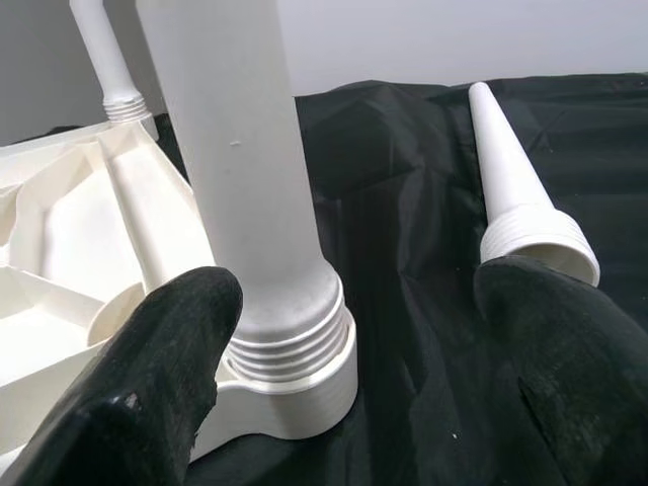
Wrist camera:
Which object has the greater depth, the spot at pixel (190,365) or the spot at pixel (293,273)?
That's the spot at pixel (293,273).

is the camera less than 120 millimetres away from the spot at pixel (317,371)
no

Which sits in front relative to the camera, the spot at pixel (464,107) or the spot at pixel (547,339)?
That would be the spot at pixel (547,339).

